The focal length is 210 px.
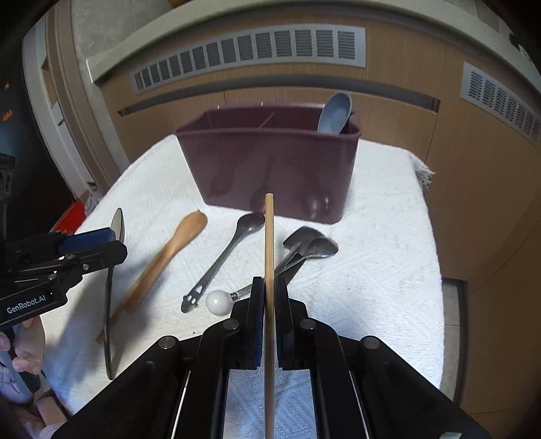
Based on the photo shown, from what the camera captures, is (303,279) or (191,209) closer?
(303,279)

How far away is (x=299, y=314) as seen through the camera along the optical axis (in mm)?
82

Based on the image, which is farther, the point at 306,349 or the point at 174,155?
the point at 174,155

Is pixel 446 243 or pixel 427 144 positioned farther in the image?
pixel 446 243

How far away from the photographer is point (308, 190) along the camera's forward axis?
0.640ft

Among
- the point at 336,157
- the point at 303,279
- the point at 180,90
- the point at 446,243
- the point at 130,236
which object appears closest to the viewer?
the point at 336,157

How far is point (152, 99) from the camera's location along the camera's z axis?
0.433 m

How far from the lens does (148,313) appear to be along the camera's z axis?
0.556 feet

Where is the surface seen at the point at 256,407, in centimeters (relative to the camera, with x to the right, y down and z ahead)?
(-1.0, 13.2, 11.2)

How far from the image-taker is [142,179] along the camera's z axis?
1.110 ft

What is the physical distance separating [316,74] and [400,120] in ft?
0.586

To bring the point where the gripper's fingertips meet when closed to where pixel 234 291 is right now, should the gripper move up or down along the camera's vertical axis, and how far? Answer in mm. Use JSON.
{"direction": "down", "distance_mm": 20}

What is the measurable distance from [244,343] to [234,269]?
0.434ft

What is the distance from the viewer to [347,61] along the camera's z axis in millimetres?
256

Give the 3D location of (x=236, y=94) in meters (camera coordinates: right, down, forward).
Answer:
(-0.070, -0.290, 0.378)

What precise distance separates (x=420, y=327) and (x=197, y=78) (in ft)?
1.862

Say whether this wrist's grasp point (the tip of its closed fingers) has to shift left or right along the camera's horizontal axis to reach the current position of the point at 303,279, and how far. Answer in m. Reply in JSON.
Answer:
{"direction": "right", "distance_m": 0.030}

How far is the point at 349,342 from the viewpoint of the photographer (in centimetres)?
6.7

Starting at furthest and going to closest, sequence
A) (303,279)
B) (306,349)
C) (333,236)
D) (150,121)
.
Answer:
(150,121)
(333,236)
(303,279)
(306,349)

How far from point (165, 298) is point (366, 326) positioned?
0.613ft

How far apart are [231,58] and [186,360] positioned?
46.6 centimetres

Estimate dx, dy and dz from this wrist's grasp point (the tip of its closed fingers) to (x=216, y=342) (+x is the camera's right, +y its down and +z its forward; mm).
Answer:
(-19, 3, -67)

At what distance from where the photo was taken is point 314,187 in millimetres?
190

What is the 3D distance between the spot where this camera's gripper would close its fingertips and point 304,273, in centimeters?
6.6

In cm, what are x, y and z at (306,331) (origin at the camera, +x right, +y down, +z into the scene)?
(1.4, 3.7, 6.9)

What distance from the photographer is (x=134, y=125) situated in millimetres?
517

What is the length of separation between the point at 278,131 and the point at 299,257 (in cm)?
11.5
